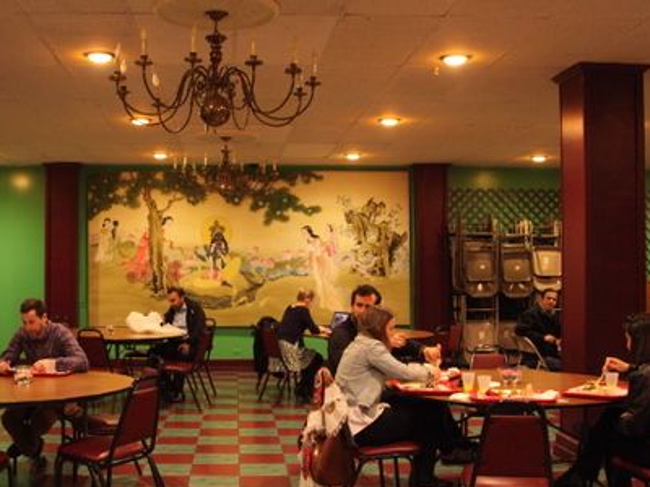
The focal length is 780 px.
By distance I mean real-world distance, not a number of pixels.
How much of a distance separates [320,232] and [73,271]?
3.64 meters

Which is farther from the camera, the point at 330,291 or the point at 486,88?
the point at 330,291

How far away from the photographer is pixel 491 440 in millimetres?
3663

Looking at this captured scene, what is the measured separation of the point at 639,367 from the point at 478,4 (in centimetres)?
220

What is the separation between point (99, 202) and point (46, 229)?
0.87 metres

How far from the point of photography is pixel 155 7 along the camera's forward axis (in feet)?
13.7

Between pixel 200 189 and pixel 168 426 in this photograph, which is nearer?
pixel 168 426

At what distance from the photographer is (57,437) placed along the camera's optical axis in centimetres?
653

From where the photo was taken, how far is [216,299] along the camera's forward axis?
11383mm

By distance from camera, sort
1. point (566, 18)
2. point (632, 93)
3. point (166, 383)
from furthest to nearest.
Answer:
1. point (166, 383)
2. point (632, 93)
3. point (566, 18)

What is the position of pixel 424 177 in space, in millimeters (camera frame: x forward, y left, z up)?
(11560, -1442, 954)

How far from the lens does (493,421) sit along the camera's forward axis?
11.9 feet

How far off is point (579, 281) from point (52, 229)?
7.49 metres

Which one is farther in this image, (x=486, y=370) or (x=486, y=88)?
(x=486, y=88)

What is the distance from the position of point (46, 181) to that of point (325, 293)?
438cm

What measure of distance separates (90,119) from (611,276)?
5.06 metres

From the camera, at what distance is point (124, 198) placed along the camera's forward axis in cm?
1124

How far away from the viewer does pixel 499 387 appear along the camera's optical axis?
15.3 feet

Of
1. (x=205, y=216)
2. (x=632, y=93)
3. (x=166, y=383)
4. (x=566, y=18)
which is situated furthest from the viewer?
(x=205, y=216)

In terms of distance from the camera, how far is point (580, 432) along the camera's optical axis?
568 cm

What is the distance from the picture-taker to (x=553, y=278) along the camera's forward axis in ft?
36.8

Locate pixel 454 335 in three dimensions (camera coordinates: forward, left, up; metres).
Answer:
(8.88, -1.44, -1.03)

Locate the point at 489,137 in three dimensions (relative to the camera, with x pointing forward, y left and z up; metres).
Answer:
(9.34, -1.91, 1.24)
